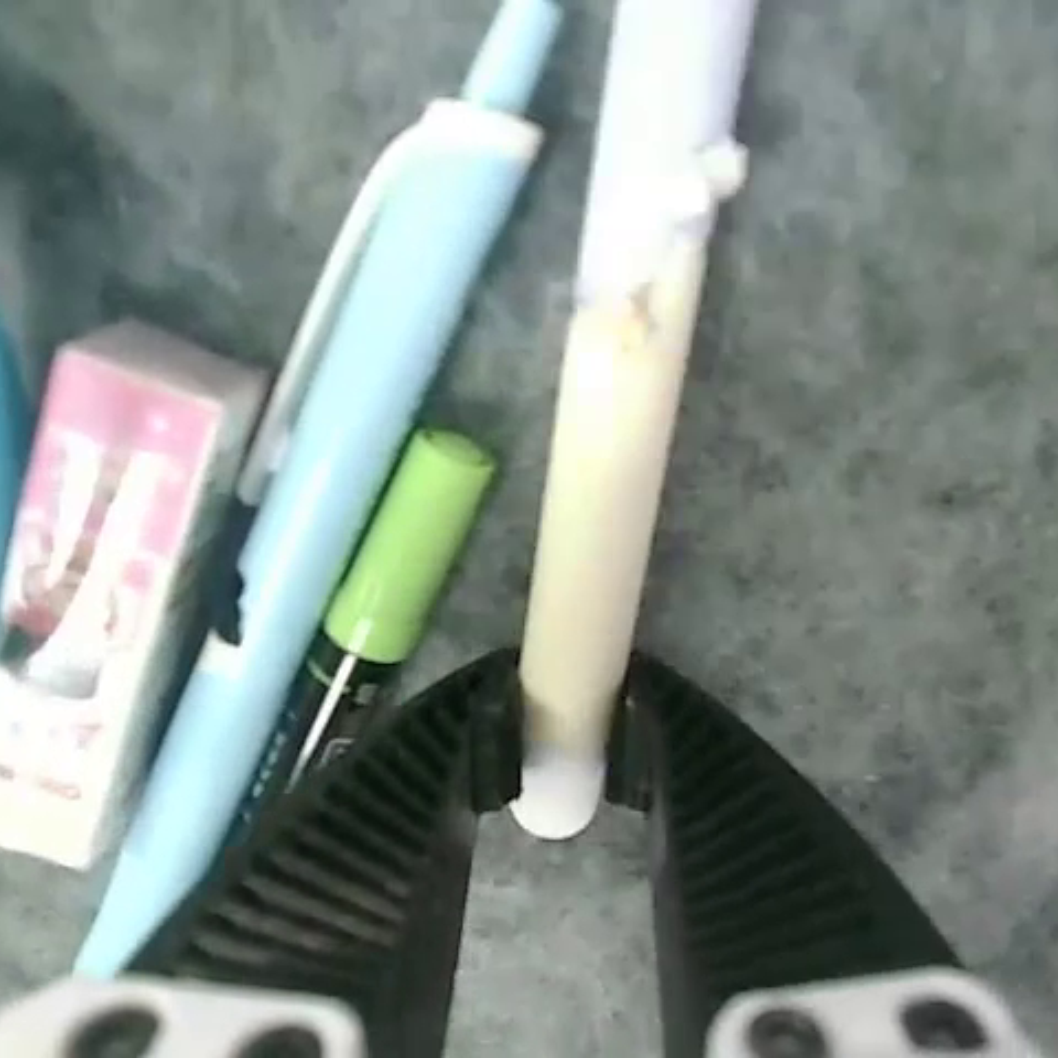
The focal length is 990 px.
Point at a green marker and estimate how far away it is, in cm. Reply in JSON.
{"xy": [382, 574], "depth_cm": 10.3}
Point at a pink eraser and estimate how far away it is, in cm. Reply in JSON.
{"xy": [73, 598], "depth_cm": 9.9}
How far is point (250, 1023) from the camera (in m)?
0.071
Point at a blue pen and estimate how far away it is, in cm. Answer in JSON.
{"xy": [329, 441], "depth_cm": 10.1}
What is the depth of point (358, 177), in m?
0.100
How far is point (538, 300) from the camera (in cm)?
10.4
